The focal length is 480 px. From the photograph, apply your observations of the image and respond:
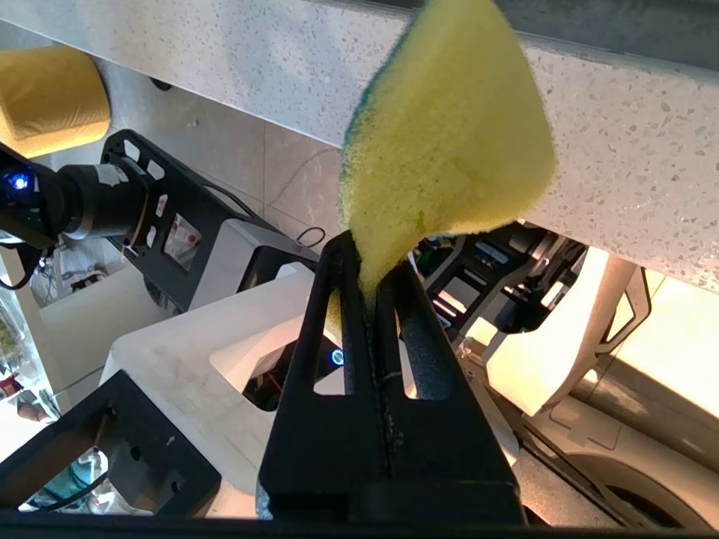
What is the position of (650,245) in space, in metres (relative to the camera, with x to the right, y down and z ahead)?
(0.159, -0.013, 0.279)

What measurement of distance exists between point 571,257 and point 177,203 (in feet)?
2.803

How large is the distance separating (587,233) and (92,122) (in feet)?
7.388

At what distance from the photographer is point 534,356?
3.587ft

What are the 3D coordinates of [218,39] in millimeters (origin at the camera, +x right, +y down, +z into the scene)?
(-120, -195, 398)

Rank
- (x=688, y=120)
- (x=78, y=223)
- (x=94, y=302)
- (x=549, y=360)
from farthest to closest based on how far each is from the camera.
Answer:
(x=94, y=302) → (x=549, y=360) → (x=78, y=223) → (x=688, y=120)

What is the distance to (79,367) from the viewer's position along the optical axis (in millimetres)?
1482

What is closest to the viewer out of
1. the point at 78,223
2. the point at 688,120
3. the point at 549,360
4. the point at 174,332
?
the point at 688,120

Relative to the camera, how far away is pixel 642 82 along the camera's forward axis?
24.9 cm

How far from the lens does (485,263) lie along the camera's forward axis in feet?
3.432

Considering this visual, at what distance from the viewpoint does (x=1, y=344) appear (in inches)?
53.84

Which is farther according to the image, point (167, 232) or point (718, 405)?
point (718, 405)

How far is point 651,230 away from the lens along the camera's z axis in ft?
0.905

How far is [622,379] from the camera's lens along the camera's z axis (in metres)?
1.237

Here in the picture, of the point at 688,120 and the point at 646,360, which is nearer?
the point at 688,120

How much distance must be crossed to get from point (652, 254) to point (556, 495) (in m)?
0.232

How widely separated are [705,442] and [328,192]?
1164 mm

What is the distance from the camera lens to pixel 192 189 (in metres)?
0.546

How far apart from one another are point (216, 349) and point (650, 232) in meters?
0.273

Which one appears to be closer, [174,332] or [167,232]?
[174,332]

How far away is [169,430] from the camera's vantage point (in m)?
0.260

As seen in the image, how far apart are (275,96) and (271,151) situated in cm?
128.5

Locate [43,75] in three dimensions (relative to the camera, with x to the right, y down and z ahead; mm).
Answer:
(-1264, -776, 1818)
